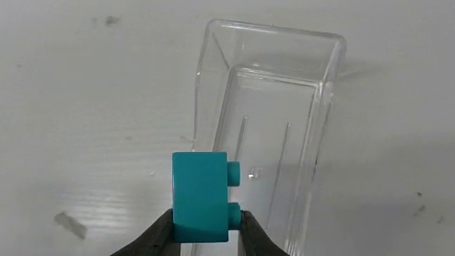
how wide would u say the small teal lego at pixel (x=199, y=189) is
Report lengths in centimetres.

2.0 cm

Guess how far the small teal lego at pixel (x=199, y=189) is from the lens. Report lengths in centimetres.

13.0 cm

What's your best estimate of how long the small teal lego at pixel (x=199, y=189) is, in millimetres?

33 mm

